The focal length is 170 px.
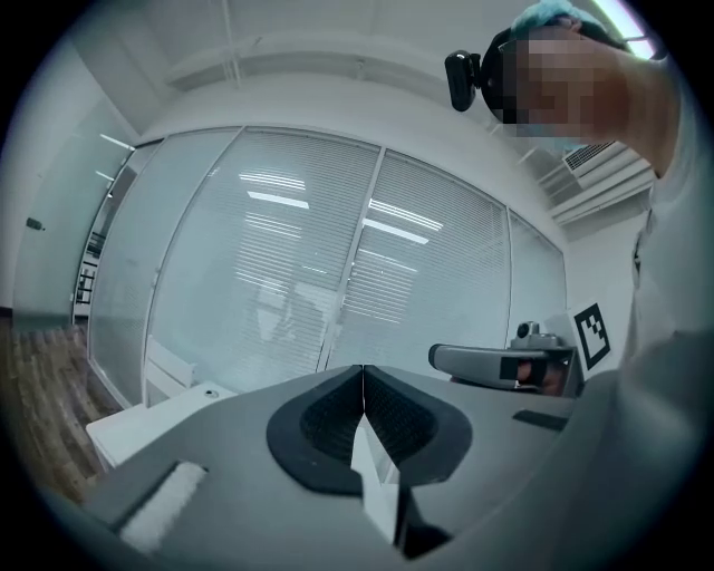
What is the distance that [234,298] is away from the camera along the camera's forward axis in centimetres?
72.0

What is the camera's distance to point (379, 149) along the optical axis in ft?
3.122

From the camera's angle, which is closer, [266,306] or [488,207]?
[266,306]

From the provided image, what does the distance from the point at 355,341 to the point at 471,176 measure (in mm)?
1441

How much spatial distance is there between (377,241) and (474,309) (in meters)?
0.692

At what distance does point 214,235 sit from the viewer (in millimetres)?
743

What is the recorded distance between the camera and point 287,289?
0.768 meters

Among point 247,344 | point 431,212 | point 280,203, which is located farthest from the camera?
point 431,212

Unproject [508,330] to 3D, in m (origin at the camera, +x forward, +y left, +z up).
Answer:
(0.877, -0.990, -0.304)

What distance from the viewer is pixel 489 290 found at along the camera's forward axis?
35.66 inches

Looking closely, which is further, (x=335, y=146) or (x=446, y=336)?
(x=335, y=146)

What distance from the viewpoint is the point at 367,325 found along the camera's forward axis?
0.787 meters

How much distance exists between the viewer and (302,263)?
79.5 cm

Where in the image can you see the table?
(145, 418)

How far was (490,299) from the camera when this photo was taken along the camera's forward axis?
2.945 ft

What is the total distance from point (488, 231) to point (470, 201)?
248 mm

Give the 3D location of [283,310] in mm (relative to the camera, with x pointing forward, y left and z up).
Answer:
(752, 351, -122)

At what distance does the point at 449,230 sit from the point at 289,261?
0.926 meters
